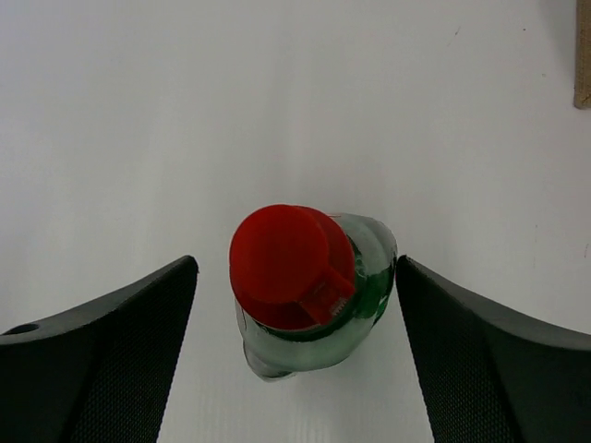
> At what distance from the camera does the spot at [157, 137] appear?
323 millimetres.
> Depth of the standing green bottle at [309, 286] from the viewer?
82 millimetres.
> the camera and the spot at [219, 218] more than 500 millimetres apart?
No.
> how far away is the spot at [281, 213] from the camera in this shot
88 millimetres.
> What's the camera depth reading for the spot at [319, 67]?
316 millimetres.
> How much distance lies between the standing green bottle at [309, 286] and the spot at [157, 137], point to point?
289 millimetres.
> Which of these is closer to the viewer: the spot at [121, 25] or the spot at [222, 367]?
The spot at [222, 367].
